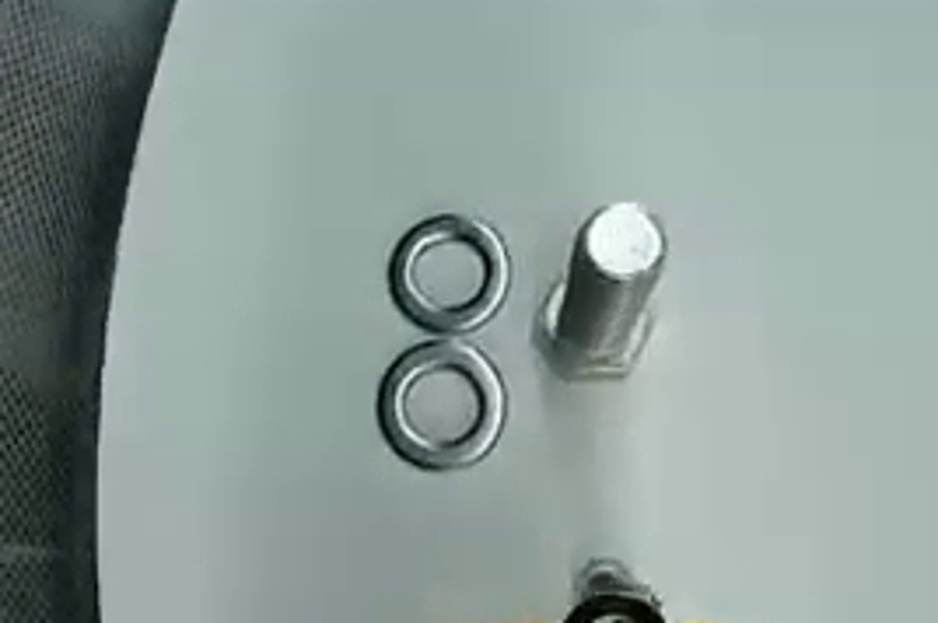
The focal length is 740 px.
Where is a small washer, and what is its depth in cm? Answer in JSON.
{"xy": [442, 232], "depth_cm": 21.8}
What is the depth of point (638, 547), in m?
0.195
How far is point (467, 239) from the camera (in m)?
0.217
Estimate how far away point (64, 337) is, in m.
0.214
